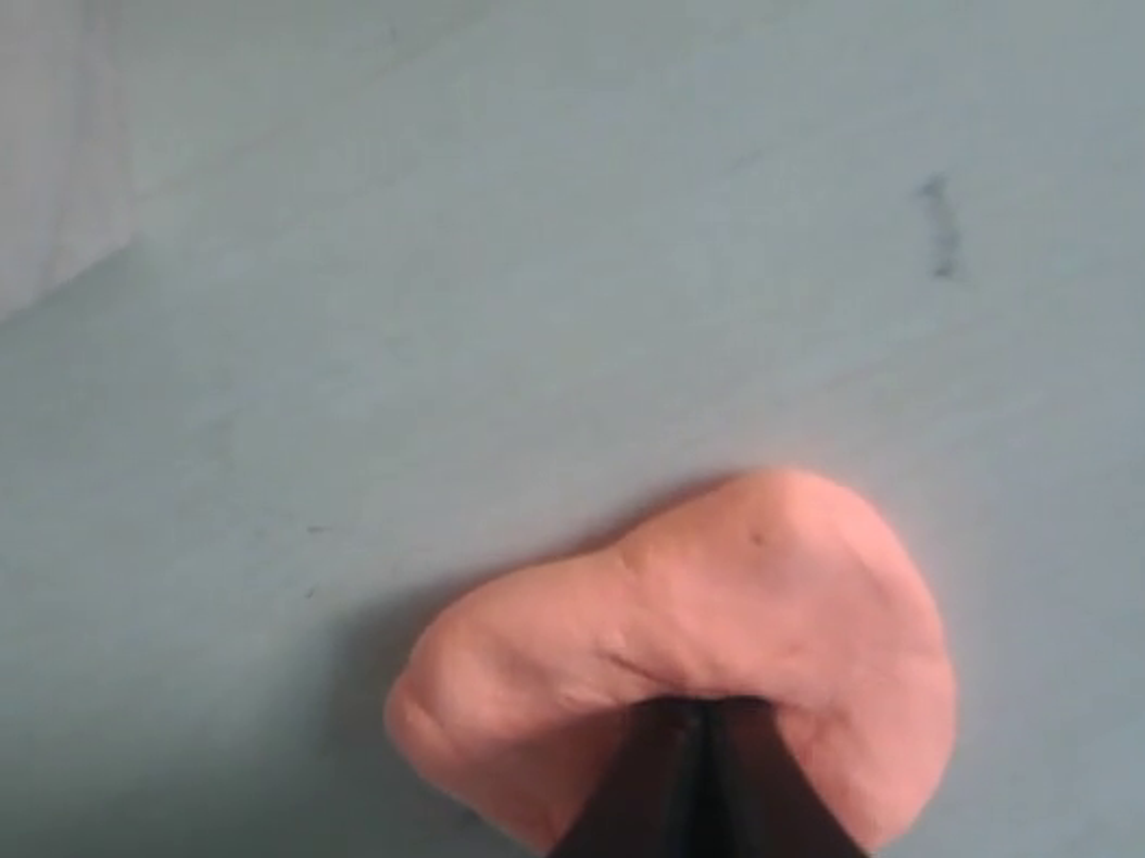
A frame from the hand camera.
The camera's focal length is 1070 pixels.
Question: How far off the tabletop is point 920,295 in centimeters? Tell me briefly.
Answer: Its height is 0.0 cm.

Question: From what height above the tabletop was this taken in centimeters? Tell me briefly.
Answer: It's 10.5 cm up.

